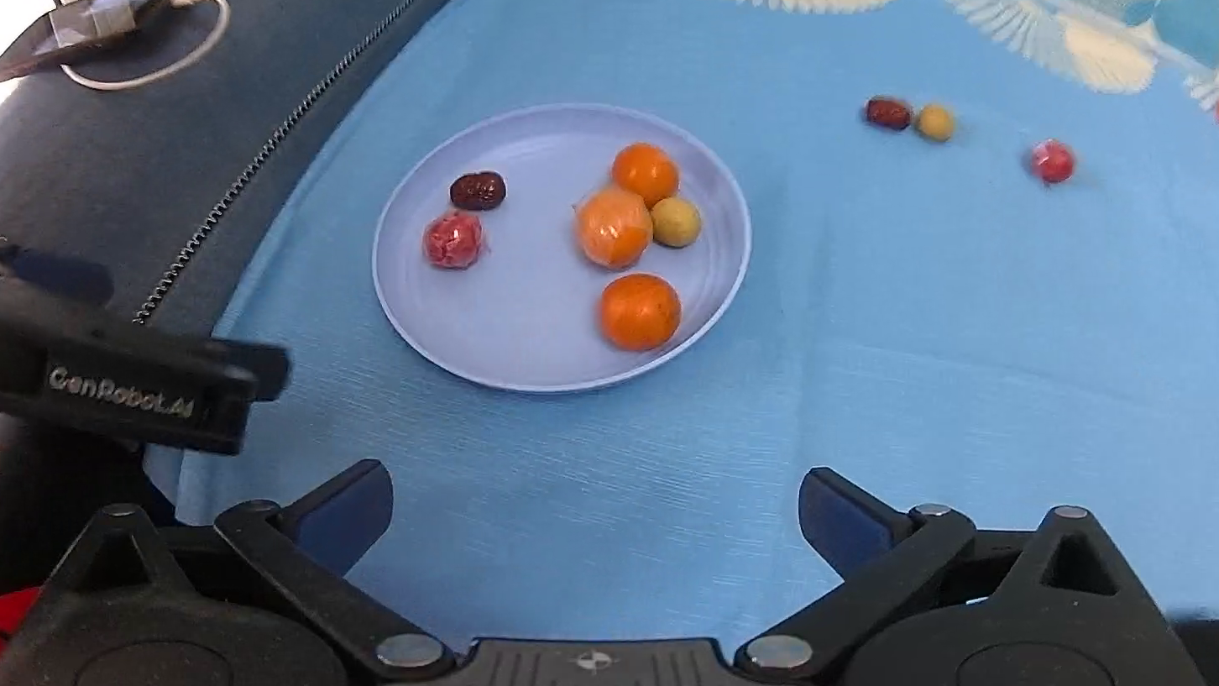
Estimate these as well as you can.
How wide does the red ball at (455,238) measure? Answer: Around 1.3 inches.
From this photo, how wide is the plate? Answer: Around 7.8 inches.
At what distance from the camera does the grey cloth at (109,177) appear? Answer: Around 9.8 inches.
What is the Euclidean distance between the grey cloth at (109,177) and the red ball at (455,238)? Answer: Around 7.8 inches.
